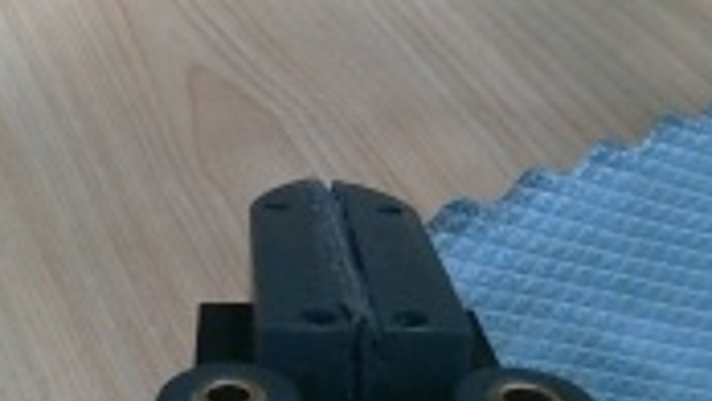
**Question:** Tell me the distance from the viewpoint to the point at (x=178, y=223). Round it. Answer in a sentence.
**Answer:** The distance from the camera to the point at (x=178, y=223) is 19 cm.

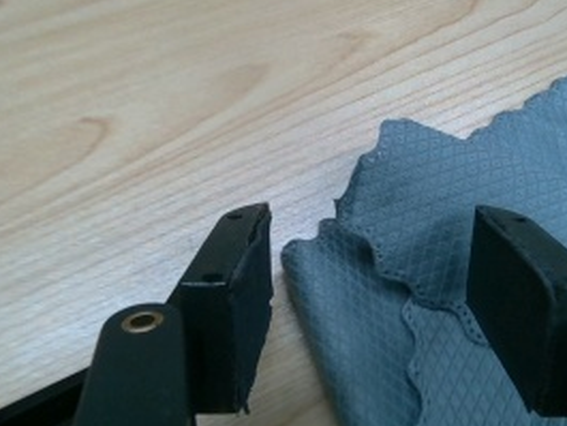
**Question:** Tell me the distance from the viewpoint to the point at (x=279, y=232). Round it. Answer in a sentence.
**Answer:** The distance from the camera to the point at (x=279, y=232) is 12 cm.

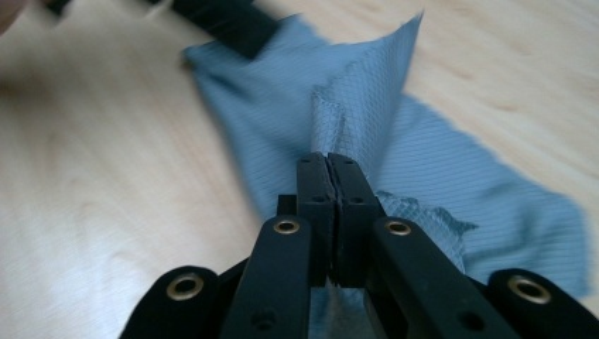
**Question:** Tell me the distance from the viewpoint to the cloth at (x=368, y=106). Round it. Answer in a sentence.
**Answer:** The distance from the camera to the cloth at (x=368, y=106) is 16 cm.

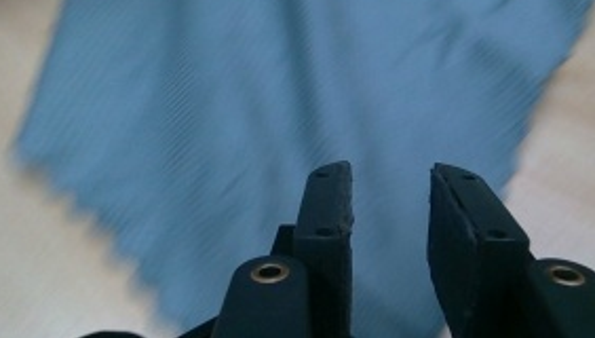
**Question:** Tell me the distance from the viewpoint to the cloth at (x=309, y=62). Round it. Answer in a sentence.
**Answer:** The distance from the camera to the cloth at (x=309, y=62) is 19 cm.

